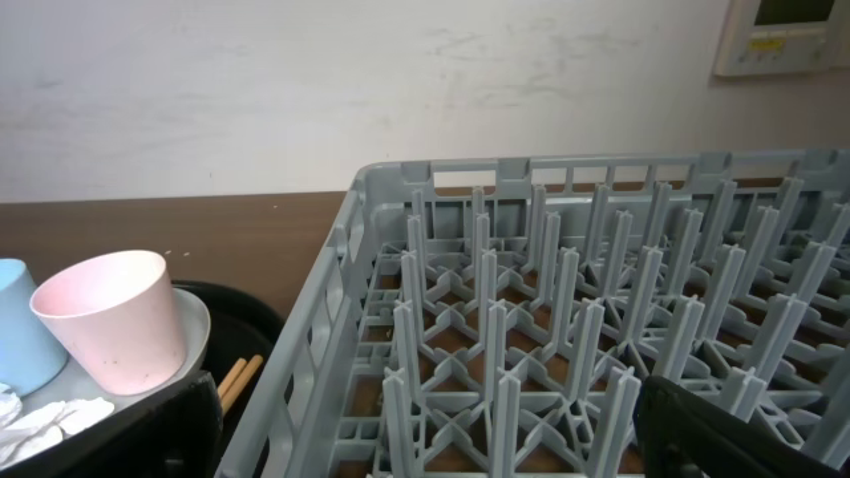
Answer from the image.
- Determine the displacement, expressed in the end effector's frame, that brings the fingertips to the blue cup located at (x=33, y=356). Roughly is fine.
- Left: 28 cm / down: 14 cm / forward: 17 cm.
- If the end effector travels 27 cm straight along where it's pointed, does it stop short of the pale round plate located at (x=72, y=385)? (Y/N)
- N.
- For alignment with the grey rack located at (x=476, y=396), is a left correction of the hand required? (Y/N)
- N.
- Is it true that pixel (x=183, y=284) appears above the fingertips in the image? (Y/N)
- Y.
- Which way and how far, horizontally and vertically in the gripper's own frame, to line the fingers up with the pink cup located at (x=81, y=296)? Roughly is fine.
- Left: 24 cm / down: 9 cm.
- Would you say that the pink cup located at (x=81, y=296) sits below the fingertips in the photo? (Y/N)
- N.
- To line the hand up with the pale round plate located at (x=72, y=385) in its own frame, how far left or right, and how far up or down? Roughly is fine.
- Left: 27 cm / down: 17 cm.
